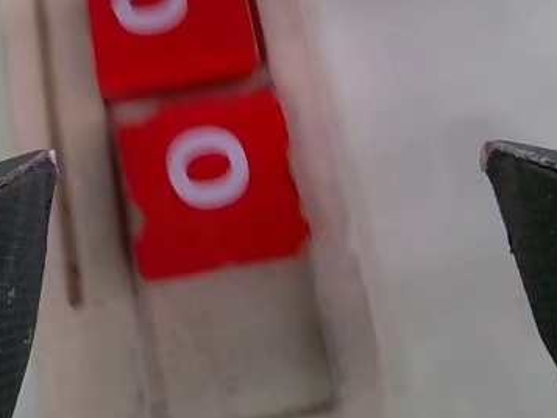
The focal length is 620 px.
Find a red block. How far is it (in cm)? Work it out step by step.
Location: (211, 184)
Edge pixels: (197, 101), (225, 265)
Span in pixels = sqrt((225 - 197)^2 + (265 - 101)^2) = 166 px
Physical span ≈ 3.0 cm
Depth = focal length * physical span / span in pixels = 620 * 3.0 / 166 = 11.2 cm
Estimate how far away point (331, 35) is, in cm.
12.6
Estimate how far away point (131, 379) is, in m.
0.11
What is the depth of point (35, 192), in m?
0.09
